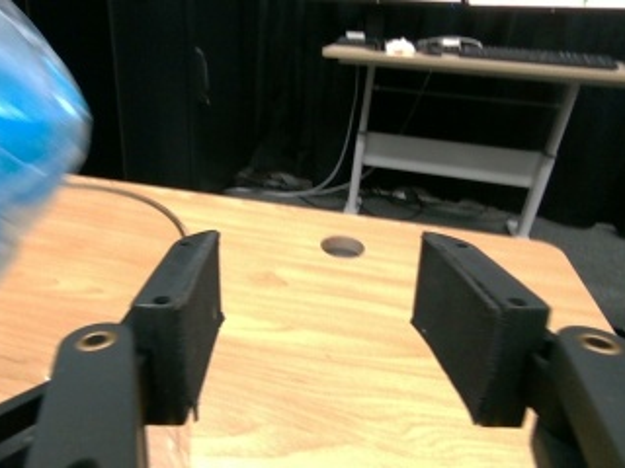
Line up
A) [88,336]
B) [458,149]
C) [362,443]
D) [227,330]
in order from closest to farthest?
[88,336] < [362,443] < [227,330] < [458,149]

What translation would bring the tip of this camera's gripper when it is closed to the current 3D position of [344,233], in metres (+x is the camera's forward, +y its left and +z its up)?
(0.404, -0.037, 0.008)

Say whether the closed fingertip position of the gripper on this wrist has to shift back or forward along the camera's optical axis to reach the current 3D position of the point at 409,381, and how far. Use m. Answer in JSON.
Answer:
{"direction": "forward", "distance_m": 0.210}

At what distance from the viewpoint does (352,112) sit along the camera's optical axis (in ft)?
6.61

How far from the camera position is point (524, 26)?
174.5 centimetres

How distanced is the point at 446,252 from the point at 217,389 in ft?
0.83

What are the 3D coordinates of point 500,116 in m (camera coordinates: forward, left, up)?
(1.856, -0.797, 0.502)

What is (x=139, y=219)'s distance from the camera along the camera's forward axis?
511mm

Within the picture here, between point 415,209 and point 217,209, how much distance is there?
1668 millimetres

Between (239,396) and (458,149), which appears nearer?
(239,396)

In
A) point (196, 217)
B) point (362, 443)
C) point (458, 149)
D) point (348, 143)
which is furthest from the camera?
point (348, 143)

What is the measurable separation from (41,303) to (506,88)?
189.7cm

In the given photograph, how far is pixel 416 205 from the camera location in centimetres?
212.7

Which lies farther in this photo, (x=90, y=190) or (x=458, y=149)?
(x=458, y=149)

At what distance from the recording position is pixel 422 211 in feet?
6.80

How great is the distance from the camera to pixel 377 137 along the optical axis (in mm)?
1856

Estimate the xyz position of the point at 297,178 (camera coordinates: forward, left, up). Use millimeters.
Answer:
(2301, 82, 301)

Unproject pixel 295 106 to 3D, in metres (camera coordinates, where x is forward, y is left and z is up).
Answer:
(2.153, 0.086, 0.649)

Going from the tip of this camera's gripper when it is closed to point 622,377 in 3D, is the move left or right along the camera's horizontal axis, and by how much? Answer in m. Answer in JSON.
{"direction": "right", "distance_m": 0.041}

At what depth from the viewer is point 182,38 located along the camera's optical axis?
142.5 cm

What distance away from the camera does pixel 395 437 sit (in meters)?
0.28

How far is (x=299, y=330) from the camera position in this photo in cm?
36.1

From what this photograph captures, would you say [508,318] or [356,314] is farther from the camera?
[356,314]

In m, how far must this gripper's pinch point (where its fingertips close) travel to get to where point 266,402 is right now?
0.21

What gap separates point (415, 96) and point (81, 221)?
1.72 metres

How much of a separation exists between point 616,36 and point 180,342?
2.12m

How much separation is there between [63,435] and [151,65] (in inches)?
62.97
